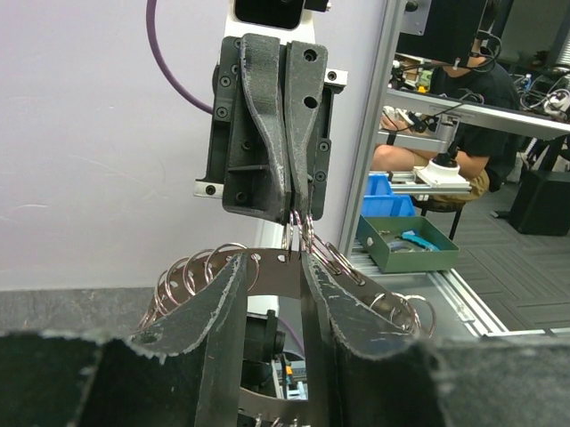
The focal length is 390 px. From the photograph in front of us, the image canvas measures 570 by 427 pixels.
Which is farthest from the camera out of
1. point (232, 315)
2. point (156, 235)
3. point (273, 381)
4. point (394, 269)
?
point (394, 269)

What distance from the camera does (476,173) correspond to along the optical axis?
1.43 m

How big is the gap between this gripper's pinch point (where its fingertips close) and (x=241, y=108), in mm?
107

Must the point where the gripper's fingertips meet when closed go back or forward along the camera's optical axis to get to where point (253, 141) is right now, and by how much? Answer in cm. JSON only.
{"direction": "forward", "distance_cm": 7.0}

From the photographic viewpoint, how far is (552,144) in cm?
322.4

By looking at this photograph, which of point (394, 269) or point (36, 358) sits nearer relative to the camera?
point (36, 358)

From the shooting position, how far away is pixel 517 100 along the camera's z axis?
1.33m

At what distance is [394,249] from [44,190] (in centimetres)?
80.3

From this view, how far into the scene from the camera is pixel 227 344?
83 millimetres

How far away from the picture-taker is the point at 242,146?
8.56 inches

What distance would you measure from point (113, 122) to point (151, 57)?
0.454ft

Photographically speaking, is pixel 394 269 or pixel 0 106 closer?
pixel 0 106

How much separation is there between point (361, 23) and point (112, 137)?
500 millimetres

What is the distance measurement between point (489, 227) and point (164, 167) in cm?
284.6

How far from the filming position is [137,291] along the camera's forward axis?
31.66 inches

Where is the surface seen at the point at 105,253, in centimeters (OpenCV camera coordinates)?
(-38.7, 8.5, 82.0)

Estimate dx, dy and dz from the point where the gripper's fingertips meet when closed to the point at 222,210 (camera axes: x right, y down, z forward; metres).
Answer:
(-0.131, -0.026, 0.674)

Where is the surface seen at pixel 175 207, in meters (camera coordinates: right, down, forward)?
(-0.228, -0.012, 0.800)

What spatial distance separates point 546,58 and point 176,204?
4.77m

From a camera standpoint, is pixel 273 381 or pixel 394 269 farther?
pixel 394 269

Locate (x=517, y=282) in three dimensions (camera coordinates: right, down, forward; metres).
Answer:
(1.410, 0.419, 2.337)

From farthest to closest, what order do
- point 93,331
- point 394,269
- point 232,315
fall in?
point 394,269, point 93,331, point 232,315

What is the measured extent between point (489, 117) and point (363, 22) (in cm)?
35.5

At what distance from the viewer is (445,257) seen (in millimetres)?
943

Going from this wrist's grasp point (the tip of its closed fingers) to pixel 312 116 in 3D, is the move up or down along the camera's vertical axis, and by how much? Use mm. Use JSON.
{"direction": "up", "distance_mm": 70}

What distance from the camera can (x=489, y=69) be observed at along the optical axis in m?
1.30

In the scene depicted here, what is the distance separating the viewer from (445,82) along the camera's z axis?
1.38 metres
